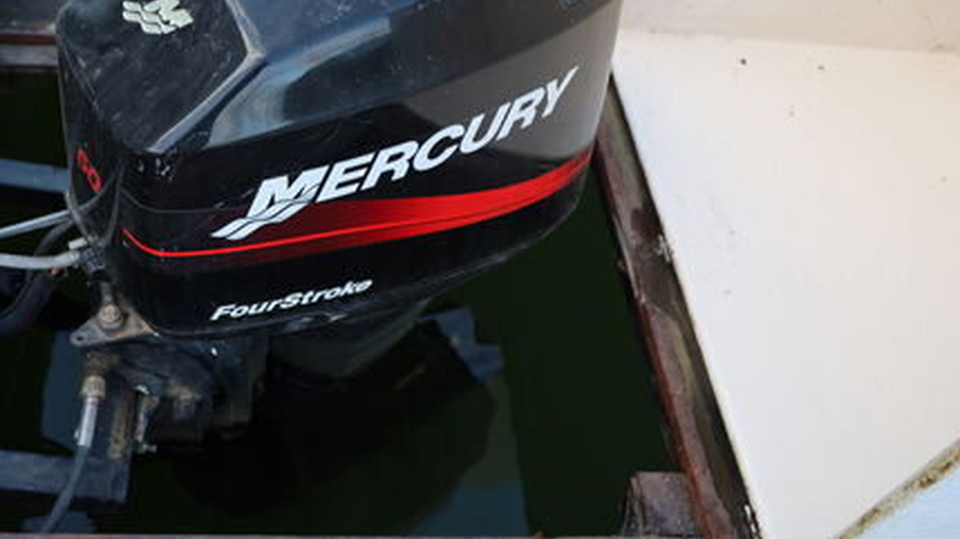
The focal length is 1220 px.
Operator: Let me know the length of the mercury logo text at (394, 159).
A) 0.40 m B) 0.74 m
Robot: A
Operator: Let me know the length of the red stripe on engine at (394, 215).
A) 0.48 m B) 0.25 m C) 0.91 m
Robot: A
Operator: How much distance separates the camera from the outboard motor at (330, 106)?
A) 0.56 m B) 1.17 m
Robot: B
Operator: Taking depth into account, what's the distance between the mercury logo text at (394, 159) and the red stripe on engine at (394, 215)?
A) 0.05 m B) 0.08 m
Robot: B
